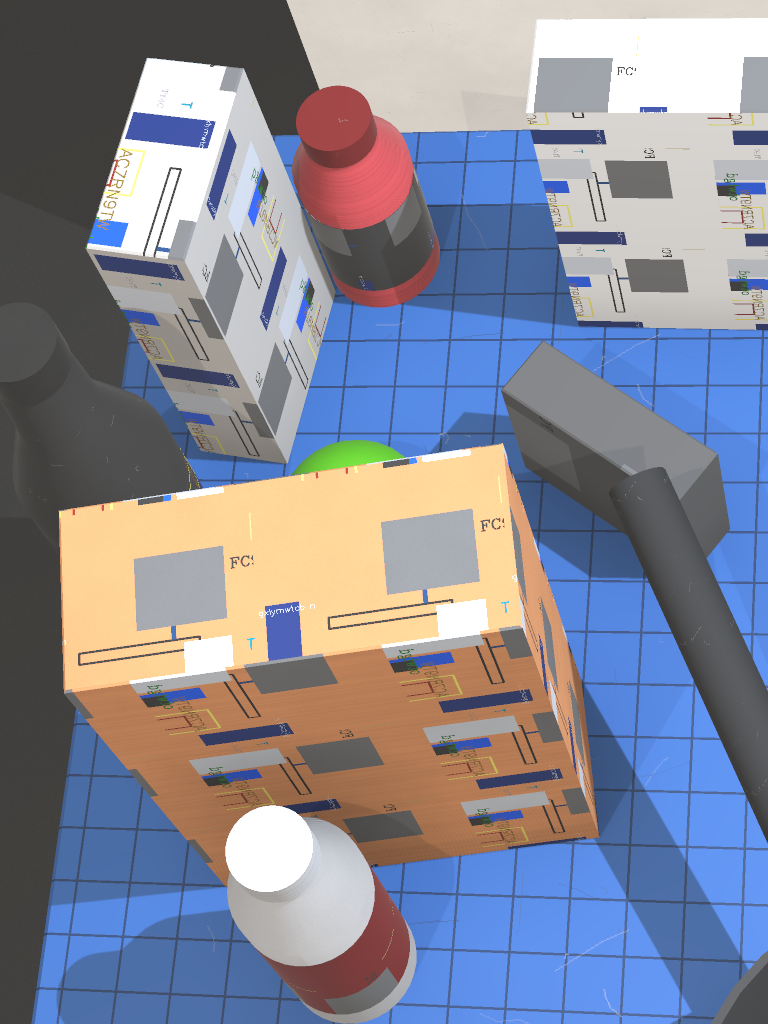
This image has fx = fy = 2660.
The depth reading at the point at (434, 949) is 101 centimeters.
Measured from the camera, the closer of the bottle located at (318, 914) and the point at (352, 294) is the bottle located at (318, 914).
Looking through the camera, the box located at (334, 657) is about 83 centimeters away.
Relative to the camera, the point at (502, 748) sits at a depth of 92 centimeters.
